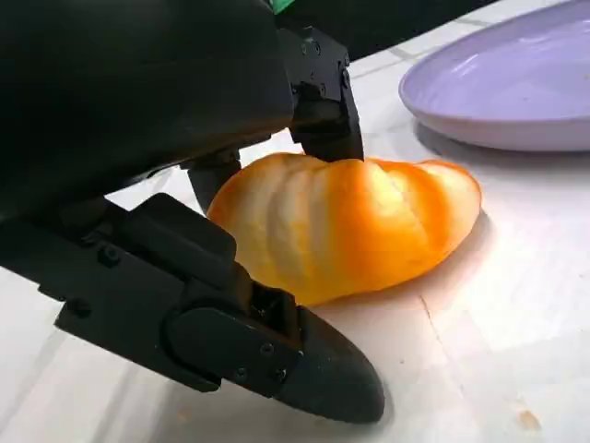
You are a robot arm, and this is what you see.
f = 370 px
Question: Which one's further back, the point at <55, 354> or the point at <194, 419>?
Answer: the point at <55, 354>

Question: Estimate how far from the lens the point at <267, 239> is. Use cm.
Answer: roughly 12.7 cm

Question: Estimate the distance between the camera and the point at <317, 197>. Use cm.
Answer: roughly 12.4 cm

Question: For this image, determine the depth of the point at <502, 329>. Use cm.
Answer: roughly 10.9 cm

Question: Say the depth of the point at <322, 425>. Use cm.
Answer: roughly 10.6 cm

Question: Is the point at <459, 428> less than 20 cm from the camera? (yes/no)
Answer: yes

